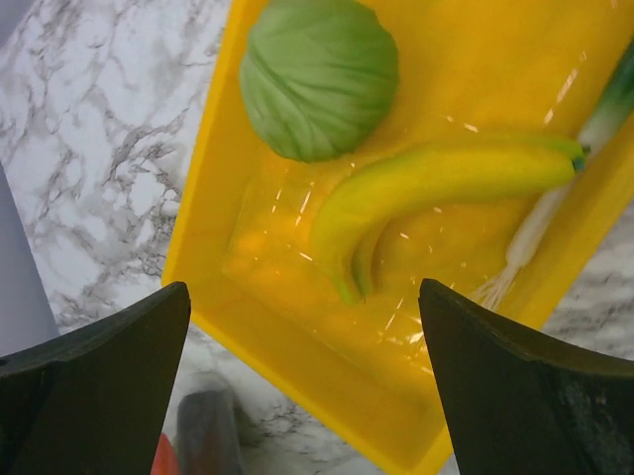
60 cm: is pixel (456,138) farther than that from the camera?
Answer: No.
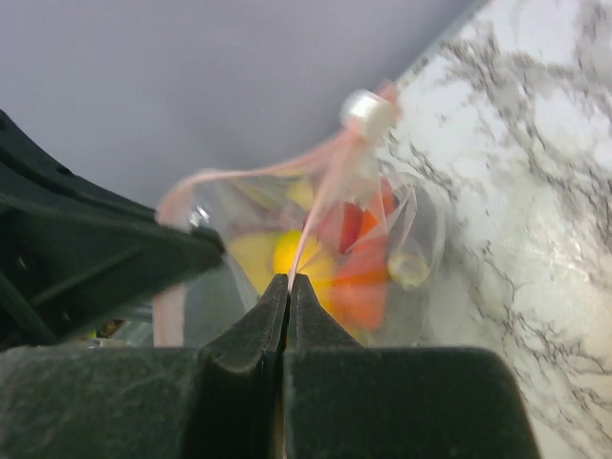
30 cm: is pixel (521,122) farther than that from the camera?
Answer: Yes.
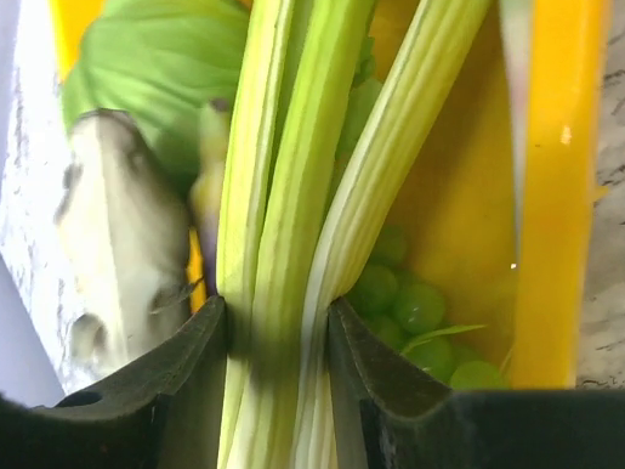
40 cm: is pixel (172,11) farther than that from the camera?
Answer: No.
